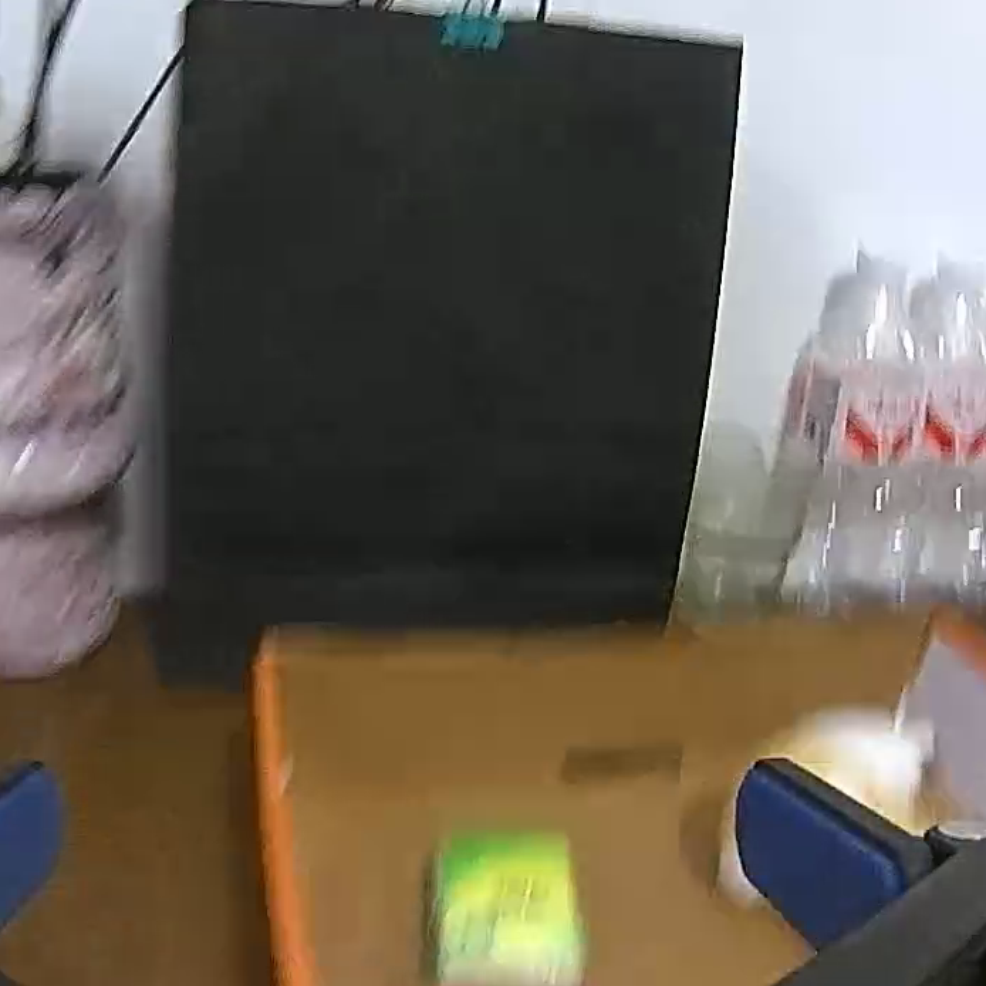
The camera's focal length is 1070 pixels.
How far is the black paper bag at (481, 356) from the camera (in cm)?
49.0
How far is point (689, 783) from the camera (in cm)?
46.3
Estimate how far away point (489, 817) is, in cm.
43.5
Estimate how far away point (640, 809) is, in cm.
44.4
